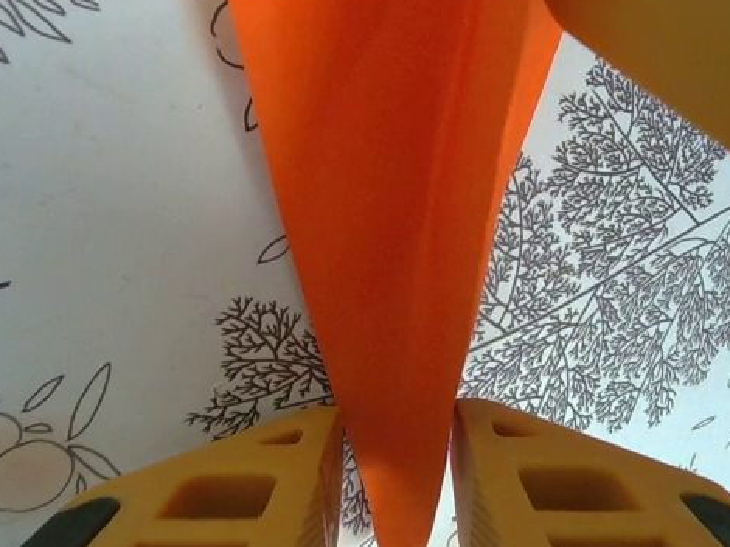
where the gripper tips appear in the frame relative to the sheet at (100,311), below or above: below
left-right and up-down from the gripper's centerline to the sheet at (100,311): 3.7cm left, then 2.8cm up
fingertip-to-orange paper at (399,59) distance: 5.5cm
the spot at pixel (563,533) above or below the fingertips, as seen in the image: below
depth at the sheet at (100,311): 7.5cm
